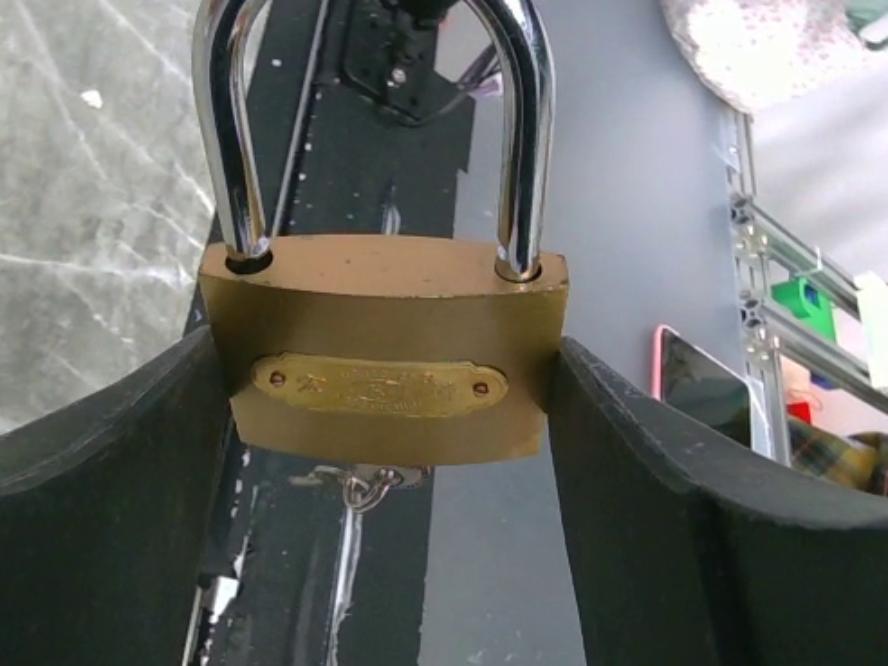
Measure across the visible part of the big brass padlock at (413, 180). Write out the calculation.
Actual size ≈ 5.4 cm
Edges: (215, 187), (545, 176)
Apparent size = √((545 − 215)² + (187 − 176)²) = 330 px
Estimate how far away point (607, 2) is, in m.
0.713
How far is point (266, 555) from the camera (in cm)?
33.2
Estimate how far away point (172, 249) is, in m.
0.346
